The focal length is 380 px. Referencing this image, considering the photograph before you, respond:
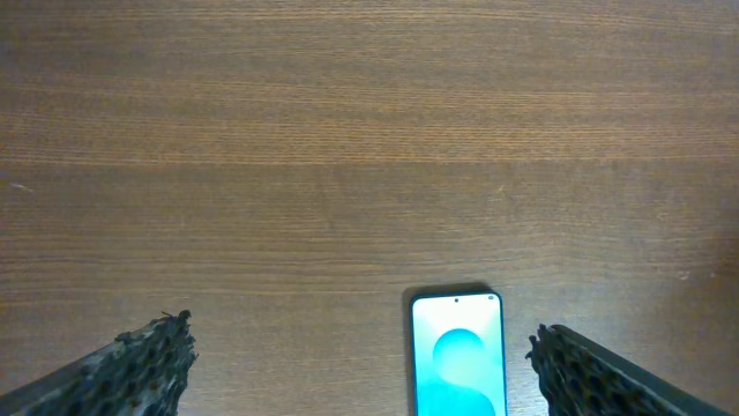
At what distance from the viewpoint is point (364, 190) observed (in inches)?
12.06

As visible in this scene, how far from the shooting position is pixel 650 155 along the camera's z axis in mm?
328

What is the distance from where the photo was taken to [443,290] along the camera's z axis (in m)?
0.310

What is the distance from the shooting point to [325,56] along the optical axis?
30.6 centimetres

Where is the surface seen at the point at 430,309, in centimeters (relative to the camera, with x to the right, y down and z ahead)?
(4.8, 8.0, 29.9)

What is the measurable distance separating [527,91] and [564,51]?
5.0 centimetres

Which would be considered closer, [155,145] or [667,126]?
[155,145]

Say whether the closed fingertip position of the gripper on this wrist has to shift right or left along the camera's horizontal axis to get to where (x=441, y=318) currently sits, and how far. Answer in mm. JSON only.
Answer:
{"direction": "right", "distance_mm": 58}

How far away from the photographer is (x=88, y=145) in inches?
11.39

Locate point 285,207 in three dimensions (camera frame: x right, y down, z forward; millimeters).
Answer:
(-68, -1, 301)

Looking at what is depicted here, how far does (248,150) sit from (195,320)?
14.0 centimetres

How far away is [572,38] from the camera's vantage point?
0.324 m

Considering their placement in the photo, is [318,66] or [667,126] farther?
[667,126]

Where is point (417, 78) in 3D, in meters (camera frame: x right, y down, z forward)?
(0.039, -0.109, 0.312)

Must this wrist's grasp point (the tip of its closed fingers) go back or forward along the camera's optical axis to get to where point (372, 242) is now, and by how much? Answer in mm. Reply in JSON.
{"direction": "forward", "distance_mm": 211}

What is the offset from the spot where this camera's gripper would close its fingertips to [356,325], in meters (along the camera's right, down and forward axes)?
(-0.010, 0.060, 0.208)

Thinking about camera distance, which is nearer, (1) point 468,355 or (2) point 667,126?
(1) point 468,355

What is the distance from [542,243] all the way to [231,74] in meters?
0.292

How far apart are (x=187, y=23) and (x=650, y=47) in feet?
1.303

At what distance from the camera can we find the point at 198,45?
297mm

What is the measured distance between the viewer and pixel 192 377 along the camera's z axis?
11.49 inches

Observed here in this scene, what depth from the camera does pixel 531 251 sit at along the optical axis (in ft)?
1.040

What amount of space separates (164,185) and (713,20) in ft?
1.629

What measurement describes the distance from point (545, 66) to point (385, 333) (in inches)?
10.40

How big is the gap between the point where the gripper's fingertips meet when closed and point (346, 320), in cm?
21.6
